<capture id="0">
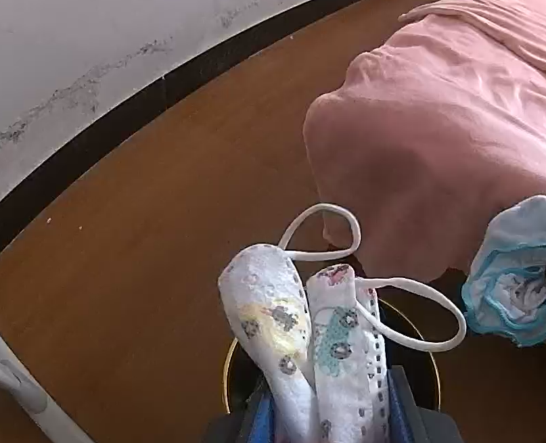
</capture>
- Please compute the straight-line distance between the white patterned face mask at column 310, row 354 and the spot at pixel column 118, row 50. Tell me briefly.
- About 87.7 cm apart.
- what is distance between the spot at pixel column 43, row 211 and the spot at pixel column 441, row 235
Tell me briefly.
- 79.9 cm
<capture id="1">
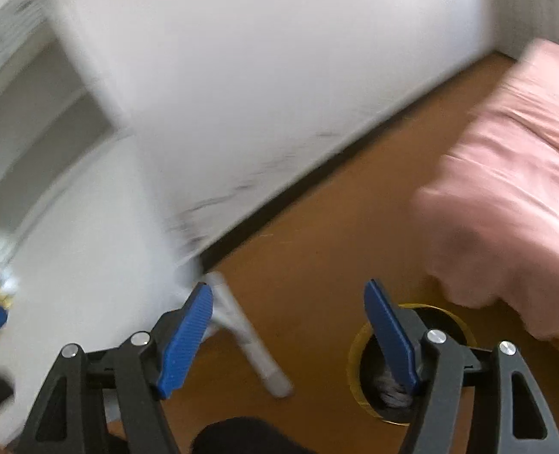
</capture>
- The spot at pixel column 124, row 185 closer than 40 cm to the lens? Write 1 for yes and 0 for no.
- 1
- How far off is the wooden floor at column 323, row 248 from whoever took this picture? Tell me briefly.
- Its depth is about 87.3 cm.
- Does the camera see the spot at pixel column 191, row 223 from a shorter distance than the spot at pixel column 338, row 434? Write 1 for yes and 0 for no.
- 0
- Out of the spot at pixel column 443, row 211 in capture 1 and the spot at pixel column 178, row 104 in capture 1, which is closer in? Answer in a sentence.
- The spot at pixel column 443, row 211 in capture 1 sits closer.
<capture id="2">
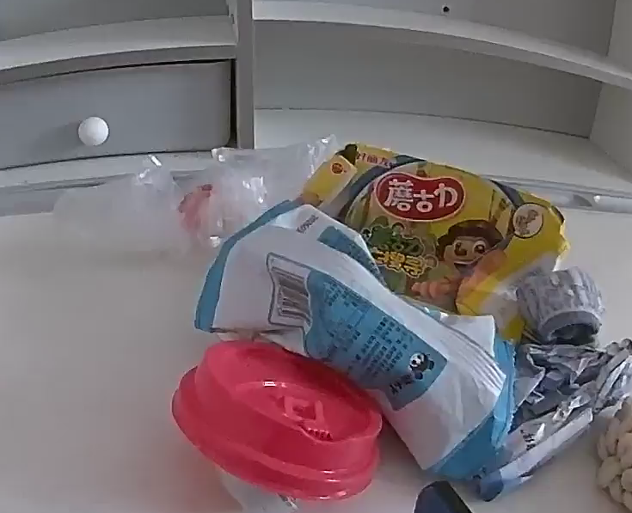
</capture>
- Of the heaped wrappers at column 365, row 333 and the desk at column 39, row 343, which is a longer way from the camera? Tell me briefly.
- The desk lies farther out.
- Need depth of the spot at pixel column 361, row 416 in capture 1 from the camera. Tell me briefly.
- Around 52.7 cm.
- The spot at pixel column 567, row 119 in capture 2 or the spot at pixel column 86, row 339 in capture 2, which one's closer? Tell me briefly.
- The spot at pixel column 86, row 339 in capture 2.
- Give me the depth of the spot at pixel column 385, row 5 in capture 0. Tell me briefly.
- Close to 156.2 cm.
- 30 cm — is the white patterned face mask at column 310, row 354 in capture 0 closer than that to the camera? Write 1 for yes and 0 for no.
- 1
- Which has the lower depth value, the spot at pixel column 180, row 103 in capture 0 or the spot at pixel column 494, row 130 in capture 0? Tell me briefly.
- It's the spot at pixel column 494, row 130 in capture 0.
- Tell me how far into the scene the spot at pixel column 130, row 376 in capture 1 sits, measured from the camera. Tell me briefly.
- Somewhere near 5.6 cm.
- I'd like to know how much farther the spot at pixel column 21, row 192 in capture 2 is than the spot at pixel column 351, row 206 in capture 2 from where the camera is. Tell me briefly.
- 9.8 cm.
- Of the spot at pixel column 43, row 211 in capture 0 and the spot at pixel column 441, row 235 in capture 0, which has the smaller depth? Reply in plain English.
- The spot at pixel column 441, row 235 in capture 0, by the look of it.
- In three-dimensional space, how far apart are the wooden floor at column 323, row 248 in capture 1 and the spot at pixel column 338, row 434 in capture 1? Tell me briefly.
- Around 59.2 cm.
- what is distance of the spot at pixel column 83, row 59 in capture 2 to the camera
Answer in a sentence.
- The camera is 37.3 cm from the spot at pixel column 83, row 59 in capture 2.
